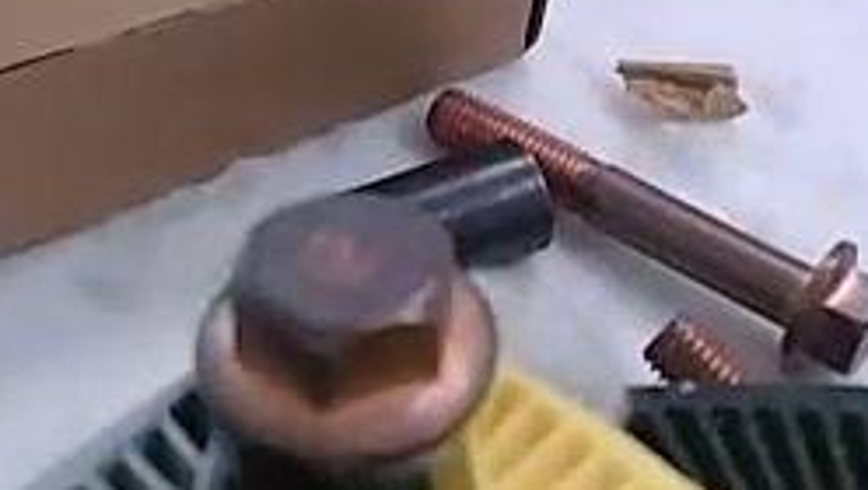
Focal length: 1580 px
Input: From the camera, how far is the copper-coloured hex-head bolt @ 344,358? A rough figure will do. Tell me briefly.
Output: That's 109mm.
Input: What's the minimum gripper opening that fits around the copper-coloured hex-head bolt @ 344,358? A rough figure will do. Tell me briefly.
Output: About 20mm.
